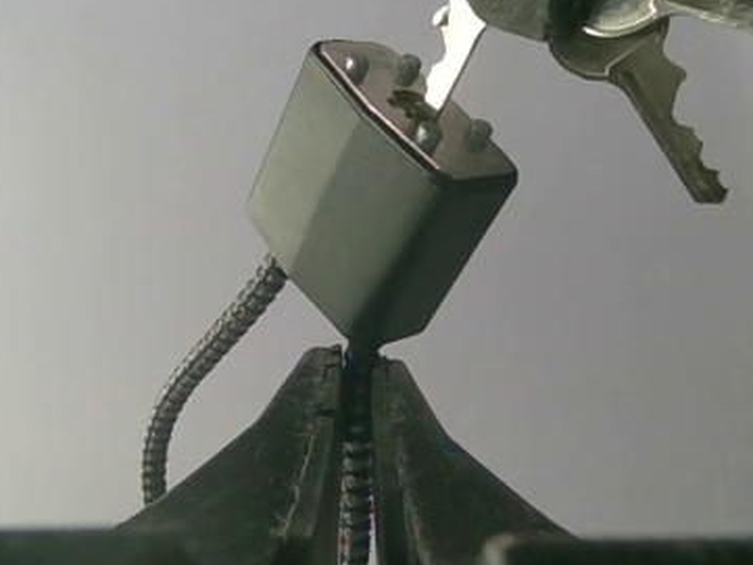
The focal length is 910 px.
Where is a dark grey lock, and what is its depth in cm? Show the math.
Pixel: (376, 205)
Endpoints: (276, 132), (470, 255)
Span in pixels = sqrt((470 - 276)**2 + (255 - 132)**2) = 230 px
Actual span ~ 3.3 cm
Distance = focal length * actual span / span in pixels = 910 * 3.3 / 230 = 13.1 cm
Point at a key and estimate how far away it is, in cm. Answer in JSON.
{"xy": [628, 63], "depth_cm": 10.5}
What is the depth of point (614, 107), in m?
0.701
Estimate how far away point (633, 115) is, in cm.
70.1
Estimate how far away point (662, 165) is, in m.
0.696
